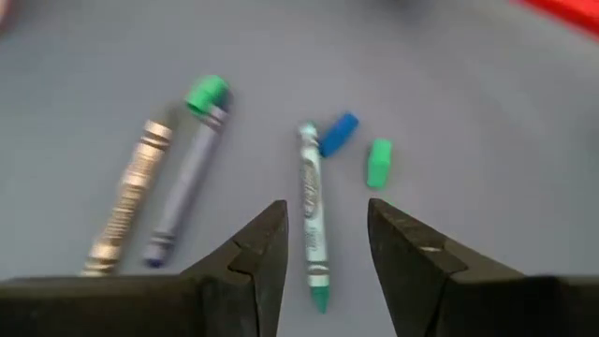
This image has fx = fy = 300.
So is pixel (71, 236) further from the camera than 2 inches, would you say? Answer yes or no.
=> Yes.
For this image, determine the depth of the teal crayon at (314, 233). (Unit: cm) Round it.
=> 14 centimetres.
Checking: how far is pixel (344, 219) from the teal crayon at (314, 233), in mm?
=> 19 millimetres.
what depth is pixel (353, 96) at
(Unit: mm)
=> 167 millimetres.
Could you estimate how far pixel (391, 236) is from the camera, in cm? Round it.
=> 8 centimetres.
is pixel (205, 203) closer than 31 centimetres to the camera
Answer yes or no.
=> Yes.
